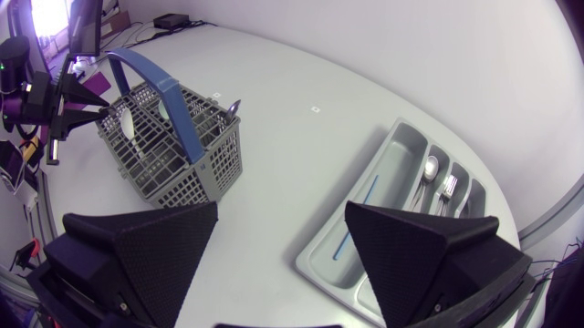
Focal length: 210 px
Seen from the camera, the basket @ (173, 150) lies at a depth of 20.3 cm.
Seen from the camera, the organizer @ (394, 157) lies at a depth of 38.9 cm.
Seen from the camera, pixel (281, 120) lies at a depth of 42.5 cm.
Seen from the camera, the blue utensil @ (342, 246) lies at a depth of 27.0 cm.
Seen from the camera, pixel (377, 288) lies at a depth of 6.6 cm.
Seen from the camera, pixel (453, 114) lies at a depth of 46.9 cm.
